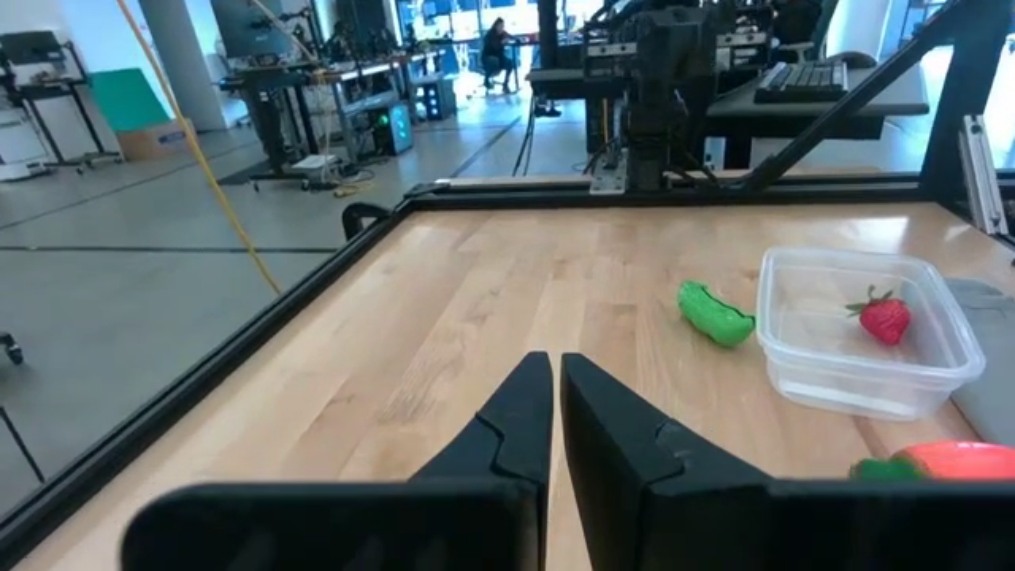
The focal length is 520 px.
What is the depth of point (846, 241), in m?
0.573
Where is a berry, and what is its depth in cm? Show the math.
Location: (882, 314)
Opposite edges: (868, 329), (897, 300)
Span in the image = √((897 - 868)² + (329 - 300)²) = 41 px
Real span ≈ 3.0 cm
Depth = focal length × real span / span in the image = 520 × 3.0 / 41 = 38.0 cm
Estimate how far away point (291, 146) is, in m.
4.570
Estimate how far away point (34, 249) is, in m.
3.561
